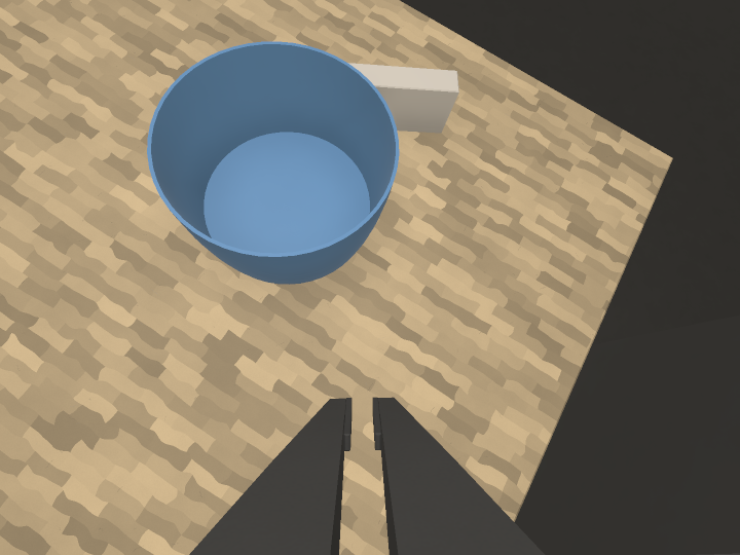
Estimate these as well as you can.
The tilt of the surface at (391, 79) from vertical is 90°.
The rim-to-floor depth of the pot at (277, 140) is 8.5 centimeters.
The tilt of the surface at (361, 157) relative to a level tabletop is 81°.
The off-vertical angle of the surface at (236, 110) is 6°.
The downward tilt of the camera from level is 73°.
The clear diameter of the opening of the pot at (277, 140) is 14.8 centimeters.
